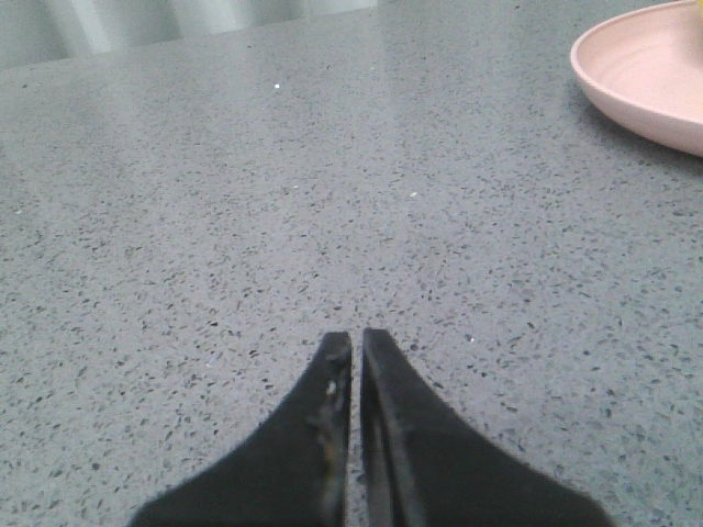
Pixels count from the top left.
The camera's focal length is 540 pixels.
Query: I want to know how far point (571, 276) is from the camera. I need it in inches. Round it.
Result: around 8 in
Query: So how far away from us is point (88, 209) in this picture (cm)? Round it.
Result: around 30 cm
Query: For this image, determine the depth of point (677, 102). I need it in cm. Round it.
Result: around 29 cm
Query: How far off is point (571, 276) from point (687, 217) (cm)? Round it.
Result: around 6 cm
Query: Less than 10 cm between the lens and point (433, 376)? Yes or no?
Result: no
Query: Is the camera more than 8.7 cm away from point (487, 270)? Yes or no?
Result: yes
